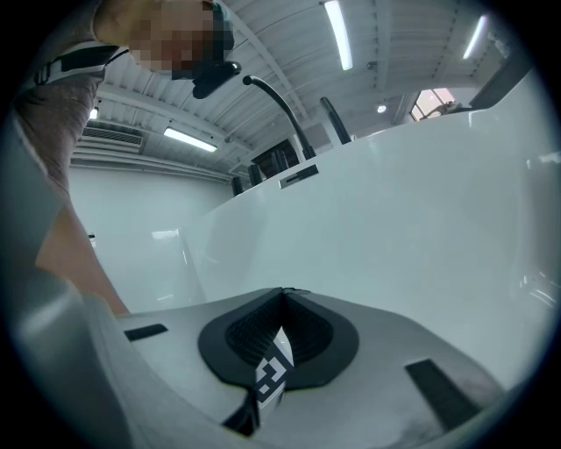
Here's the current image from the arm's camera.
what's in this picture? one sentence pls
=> A fisheye view from a gripper low down beside glossy white walls, with a curved black faucet above and a person with a blurred face leaning in at the upper left.
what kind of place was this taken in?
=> Indoors, under a white beamed ceiling
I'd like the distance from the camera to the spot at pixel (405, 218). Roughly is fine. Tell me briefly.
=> Roughly 22cm.
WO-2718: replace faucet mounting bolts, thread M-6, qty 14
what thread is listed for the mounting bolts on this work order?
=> The listed thread is M-6.
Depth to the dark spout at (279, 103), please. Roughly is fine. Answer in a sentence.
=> It's about 34cm away.
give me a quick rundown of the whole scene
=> The wide-angle camera looks up past a grey gripper body with a black ribbed part and a black-and-white patterned piece in the middle. Smooth white walls rise around it, with dark fixtures along the top edge. A person whose face is pixelated leans in at the upper left, and strip lights are on overhead.
